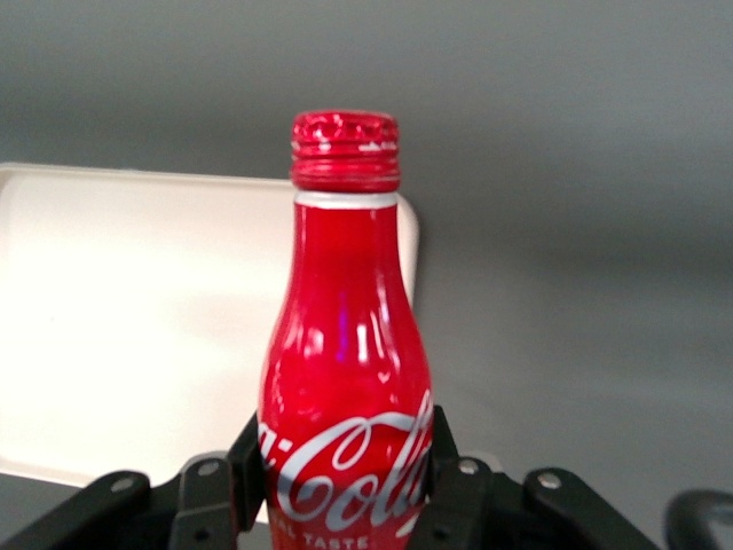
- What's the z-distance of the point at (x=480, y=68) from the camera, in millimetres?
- about 315 mm
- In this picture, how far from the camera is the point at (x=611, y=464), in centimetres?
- about 31.2 cm
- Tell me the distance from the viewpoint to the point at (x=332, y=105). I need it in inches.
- about 13.0 in
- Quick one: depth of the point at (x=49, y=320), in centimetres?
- about 37.0 cm
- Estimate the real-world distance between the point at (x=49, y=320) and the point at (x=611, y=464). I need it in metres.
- about 0.457 m
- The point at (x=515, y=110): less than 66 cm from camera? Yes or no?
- yes
